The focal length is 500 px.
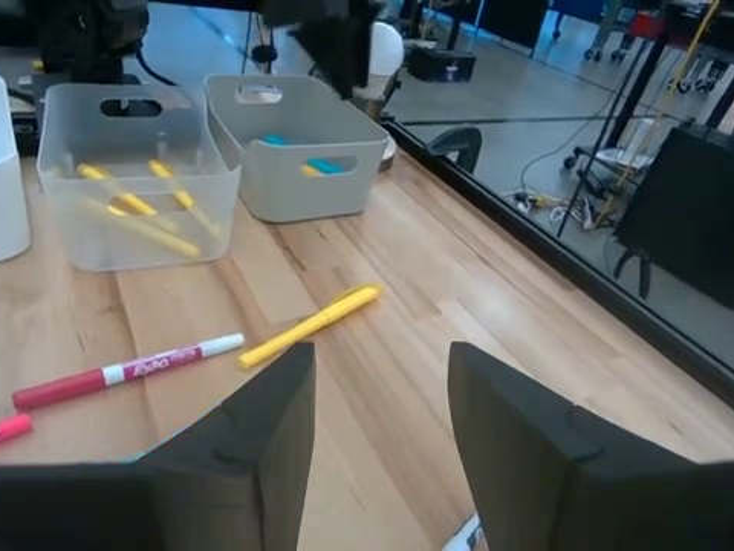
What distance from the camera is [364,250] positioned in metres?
0.462

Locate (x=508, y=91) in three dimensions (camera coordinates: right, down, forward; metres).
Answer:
(1.201, -1.571, 4.301)

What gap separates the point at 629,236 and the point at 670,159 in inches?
14.35

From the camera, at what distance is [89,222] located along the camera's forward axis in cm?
34.3

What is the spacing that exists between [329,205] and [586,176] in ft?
8.774

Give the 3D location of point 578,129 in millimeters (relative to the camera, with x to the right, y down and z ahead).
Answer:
(1560, -1079, 3750)

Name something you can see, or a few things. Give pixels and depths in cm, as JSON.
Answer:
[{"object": "red-and-white marker", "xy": [132, 372], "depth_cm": 29.1}, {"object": "yellow marker", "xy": [309, 325], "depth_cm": 35.5}]

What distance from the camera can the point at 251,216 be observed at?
47.3 centimetres

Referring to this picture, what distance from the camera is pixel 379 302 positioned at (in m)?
0.405

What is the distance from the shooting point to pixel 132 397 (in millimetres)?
287

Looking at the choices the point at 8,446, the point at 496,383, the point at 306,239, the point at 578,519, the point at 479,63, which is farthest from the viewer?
the point at 479,63

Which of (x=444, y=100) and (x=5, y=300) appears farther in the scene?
(x=444, y=100)

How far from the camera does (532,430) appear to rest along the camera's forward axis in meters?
0.071

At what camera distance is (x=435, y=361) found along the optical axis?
1.190ft

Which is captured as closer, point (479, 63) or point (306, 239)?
point (306, 239)

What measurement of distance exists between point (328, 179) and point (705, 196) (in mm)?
2186

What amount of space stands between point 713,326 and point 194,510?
94.18 inches

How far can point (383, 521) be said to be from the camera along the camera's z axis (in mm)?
259
